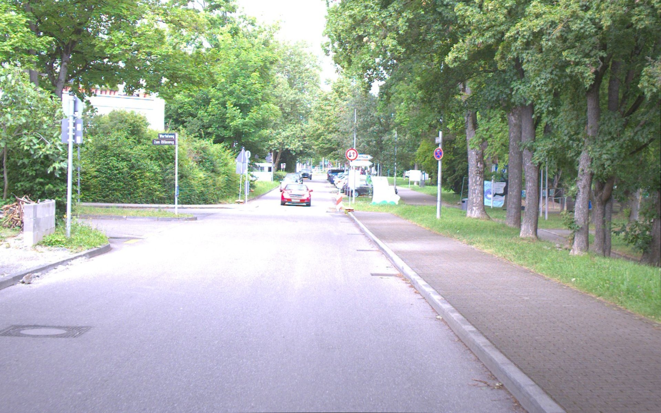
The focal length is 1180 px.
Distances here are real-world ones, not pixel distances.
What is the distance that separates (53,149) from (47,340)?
46.3ft

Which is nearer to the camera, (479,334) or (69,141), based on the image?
(479,334)

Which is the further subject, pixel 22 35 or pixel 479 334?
pixel 22 35

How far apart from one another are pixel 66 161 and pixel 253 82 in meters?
53.0

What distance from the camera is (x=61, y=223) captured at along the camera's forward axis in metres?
23.4

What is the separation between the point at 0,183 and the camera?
1006 inches

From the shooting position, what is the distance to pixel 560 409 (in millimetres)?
7547

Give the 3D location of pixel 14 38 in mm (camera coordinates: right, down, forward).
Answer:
(-9418, -4885, 35462)

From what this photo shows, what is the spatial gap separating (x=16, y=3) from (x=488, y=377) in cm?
3052

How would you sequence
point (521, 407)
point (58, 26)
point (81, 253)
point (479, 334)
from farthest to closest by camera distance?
point (58, 26) → point (81, 253) → point (479, 334) → point (521, 407)

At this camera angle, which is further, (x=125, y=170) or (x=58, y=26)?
(x=125, y=170)

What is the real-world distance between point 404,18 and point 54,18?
19589 millimetres

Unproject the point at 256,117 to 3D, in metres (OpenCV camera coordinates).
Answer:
(-4.72, -5.55, 77.88)

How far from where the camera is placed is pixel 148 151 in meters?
53.4

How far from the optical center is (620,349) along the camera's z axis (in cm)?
1011

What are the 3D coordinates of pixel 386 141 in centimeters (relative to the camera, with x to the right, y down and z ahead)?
(356, -368, 7193)

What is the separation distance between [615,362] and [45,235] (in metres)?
14.6

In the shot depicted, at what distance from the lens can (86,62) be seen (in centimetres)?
4345

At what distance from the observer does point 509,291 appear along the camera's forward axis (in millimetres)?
15358

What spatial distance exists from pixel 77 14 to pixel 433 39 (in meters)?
18.2

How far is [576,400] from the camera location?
7736 millimetres

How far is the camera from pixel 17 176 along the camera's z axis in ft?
83.0

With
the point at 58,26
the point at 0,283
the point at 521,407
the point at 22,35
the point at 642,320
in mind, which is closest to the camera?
the point at 521,407
